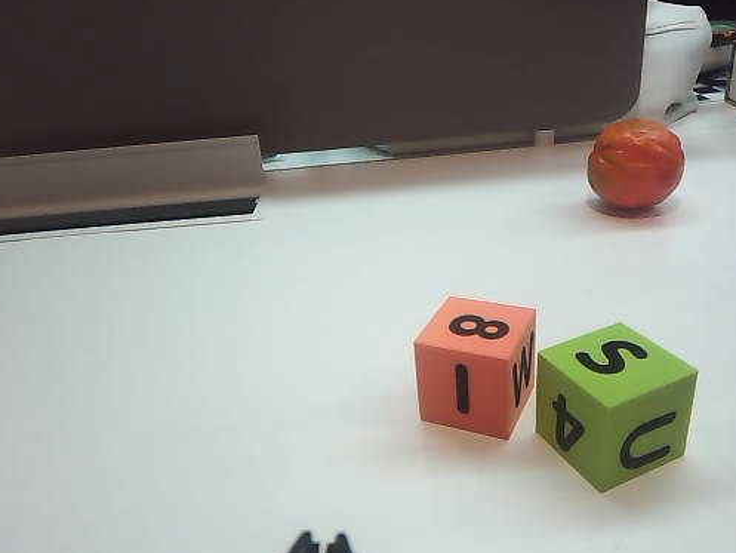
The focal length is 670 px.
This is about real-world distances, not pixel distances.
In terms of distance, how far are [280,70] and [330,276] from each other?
29.9 centimetres

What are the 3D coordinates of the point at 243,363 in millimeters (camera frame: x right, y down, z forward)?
(-80, 56, 432)

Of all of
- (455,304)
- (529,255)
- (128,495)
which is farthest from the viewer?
(529,255)

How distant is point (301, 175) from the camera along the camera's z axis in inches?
30.15

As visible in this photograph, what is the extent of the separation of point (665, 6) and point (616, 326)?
65.3 centimetres

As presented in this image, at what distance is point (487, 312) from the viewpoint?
36.0 centimetres

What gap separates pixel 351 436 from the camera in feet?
1.169

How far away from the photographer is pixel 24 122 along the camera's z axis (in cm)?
76.1

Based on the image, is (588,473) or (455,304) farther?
(455,304)

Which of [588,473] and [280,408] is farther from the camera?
[280,408]

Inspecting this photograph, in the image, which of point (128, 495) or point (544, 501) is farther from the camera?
point (128, 495)

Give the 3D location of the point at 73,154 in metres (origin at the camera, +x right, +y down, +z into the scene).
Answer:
(-0.317, -0.130, 0.744)

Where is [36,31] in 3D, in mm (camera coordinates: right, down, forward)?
(-339, -250, 712)

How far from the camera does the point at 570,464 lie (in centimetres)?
32.0

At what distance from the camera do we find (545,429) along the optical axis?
13.13 inches

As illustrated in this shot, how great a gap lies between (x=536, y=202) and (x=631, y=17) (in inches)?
9.41

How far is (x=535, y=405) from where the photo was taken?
0.339 m

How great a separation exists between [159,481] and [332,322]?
0.165 metres

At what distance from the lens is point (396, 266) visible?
0.536m

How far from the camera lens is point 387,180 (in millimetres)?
725

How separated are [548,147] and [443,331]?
0.486 m

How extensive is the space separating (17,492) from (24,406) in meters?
0.081

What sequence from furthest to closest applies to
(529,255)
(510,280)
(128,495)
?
(529,255)
(510,280)
(128,495)
